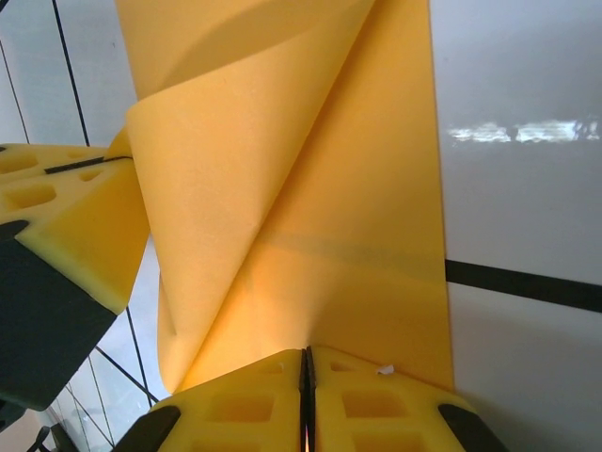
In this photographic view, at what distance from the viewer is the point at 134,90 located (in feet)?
0.394

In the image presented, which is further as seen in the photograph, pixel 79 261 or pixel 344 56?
pixel 79 261

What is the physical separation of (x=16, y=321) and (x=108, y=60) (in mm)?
91

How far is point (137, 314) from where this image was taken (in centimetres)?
17.3

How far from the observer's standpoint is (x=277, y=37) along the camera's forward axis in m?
0.075

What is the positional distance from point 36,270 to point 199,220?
3.6 cm

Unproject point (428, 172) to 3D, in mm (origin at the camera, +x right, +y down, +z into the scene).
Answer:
(21, -9, 61)

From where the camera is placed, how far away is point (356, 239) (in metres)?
0.075

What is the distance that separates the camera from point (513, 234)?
0.055 metres

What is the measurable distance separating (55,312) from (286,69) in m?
0.075

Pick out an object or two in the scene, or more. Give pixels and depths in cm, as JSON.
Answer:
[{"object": "sheet", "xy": [348, 217], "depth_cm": 7.4}]

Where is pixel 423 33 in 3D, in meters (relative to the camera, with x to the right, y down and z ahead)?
(0.019, -0.030, 0.056)

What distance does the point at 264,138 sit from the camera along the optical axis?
2.70 inches

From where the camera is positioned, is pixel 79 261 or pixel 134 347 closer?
pixel 79 261

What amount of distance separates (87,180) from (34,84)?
135mm

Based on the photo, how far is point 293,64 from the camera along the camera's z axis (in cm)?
6.1

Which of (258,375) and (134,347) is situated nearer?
(258,375)

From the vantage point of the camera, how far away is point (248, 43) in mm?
80
